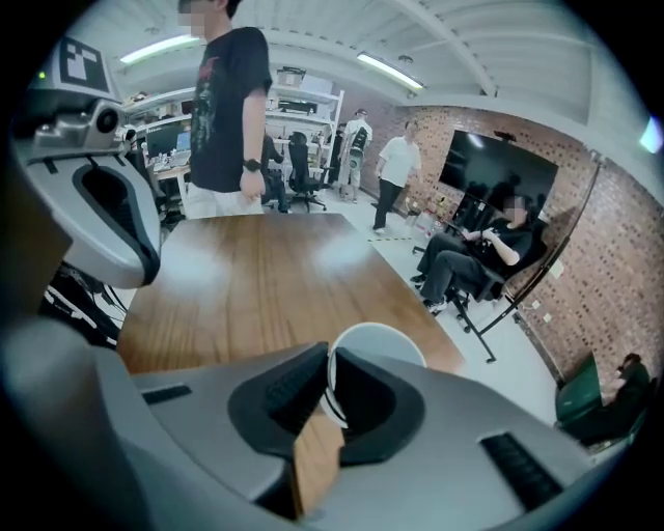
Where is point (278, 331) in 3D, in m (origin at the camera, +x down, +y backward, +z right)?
(0.104, -0.220, -0.079)

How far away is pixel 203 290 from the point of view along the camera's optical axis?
0.243 metres

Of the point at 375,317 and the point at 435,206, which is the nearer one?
the point at 375,317

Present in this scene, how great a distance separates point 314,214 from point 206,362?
537 mm

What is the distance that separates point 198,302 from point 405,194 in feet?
12.137

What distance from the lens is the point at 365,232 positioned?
2.230m

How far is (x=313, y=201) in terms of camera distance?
2.526 m

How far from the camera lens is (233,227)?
0.420 metres

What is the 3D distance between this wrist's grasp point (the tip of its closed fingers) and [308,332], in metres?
0.137

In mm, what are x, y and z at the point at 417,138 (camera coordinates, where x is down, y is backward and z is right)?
(-2524, -2431, 1760)

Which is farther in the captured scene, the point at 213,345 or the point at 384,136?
the point at 384,136

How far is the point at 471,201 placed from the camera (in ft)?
4.844

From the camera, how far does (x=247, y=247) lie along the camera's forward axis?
362 millimetres

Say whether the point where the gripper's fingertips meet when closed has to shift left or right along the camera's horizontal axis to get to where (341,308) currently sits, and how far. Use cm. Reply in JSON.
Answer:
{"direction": "right", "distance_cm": 2.7}

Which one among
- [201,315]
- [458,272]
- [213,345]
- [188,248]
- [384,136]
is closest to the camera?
[213,345]

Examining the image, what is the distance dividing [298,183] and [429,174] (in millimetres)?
2393

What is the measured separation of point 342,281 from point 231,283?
0.733ft

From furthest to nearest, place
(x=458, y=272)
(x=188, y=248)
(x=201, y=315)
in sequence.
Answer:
(x=458, y=272) > (x=188, y=248) > (x=201, y=315)

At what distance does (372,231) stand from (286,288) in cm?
220.6

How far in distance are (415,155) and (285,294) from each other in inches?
96.47

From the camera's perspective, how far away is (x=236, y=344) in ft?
0.615

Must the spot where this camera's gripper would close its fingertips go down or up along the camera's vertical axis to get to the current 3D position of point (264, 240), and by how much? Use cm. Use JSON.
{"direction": "up", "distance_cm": 11.4}

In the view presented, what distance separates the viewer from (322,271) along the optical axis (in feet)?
1.127

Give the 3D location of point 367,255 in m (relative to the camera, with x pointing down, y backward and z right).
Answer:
(-0.019, -0.418, 0.101)

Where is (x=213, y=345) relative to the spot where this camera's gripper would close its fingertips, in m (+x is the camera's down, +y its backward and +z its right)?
(0.065, -0.070, -0.160)

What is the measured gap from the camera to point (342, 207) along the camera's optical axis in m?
2.877

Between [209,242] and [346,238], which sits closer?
[209,242]
